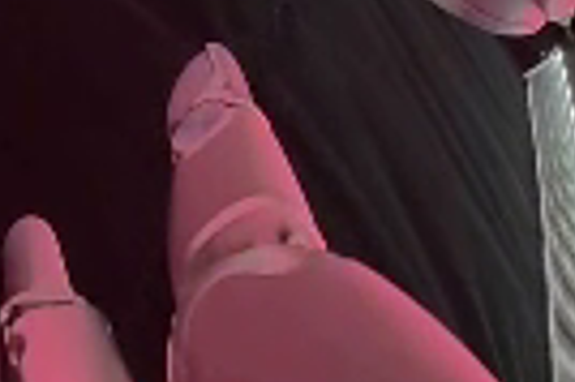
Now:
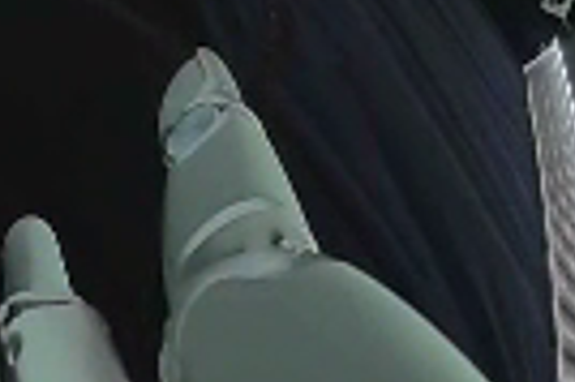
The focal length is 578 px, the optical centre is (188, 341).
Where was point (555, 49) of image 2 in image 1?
[557, 57]
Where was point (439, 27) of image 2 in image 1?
[442, 30]
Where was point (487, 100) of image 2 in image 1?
[485, 105]
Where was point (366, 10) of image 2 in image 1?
[369, 10]
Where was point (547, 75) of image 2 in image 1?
[547, 82]
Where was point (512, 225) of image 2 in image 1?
[509, 230]
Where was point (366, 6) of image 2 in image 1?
[369, 5]
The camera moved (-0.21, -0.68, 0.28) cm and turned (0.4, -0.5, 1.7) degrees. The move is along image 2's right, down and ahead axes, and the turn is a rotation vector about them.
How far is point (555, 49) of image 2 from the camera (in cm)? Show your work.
Match in image 1: (557, 57)
Lens distortion: too large to triangulate
Estimated depth ≈ 254.4 cm
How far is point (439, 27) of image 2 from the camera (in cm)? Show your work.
Match in image 1: (442, 30)
Lens distortion: too large to triangulate
Estimated depth ≈ 188.6 cm
